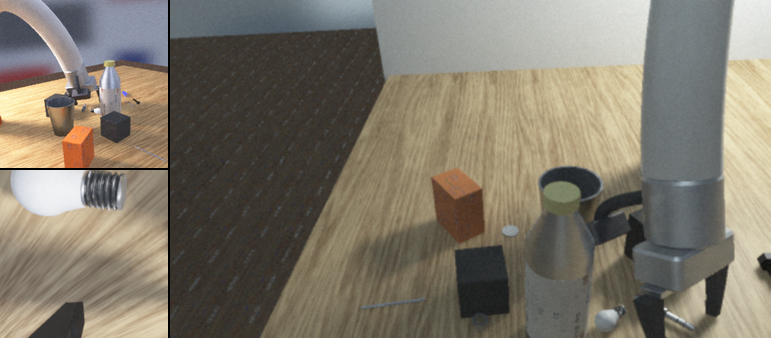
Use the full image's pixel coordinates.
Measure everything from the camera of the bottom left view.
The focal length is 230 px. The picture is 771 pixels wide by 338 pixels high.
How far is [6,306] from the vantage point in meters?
0.170

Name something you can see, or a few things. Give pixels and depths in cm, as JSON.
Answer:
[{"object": "bulb", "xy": [63, 184], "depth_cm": 6.5}]

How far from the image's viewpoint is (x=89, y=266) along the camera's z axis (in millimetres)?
114

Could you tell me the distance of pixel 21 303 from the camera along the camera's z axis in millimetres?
161

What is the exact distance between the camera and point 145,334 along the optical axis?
144 millimetres

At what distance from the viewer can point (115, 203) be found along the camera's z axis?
65 mm

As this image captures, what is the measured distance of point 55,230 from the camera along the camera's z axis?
0.103 m
